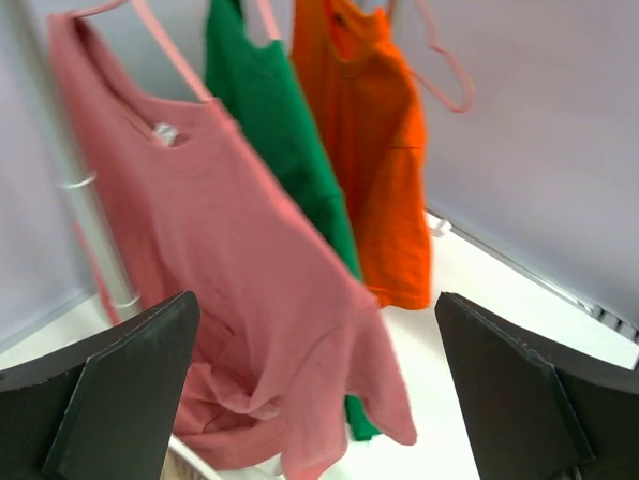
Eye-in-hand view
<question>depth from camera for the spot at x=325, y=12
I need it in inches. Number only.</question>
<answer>18.4</answer>
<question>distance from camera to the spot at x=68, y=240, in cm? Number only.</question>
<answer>61.4</answer>
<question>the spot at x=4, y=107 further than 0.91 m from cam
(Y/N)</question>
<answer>N.</answer>
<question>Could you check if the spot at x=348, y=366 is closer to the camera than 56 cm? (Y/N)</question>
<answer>Y.</answer>
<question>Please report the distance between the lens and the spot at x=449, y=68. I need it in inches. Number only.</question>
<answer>28.9</answer>
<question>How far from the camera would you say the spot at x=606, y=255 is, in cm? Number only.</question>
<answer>69.6</answer>
